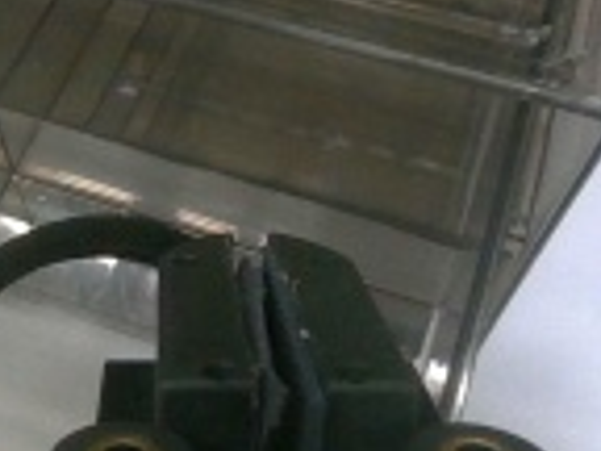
**depth from camera for point (x=14, y=365)**
around 20.3 cm

**From this vantage point, how far off is point (x=135, y=331)?**
around 21.1 cm

**Which has the lower depth value, point (x=381, y=394) or point (x=477, y=81)?**
point (x=381, y=394)

**For this image, is point (x=511, y=198) less than 9.8 cm away from the camera? (yes/no)**
no

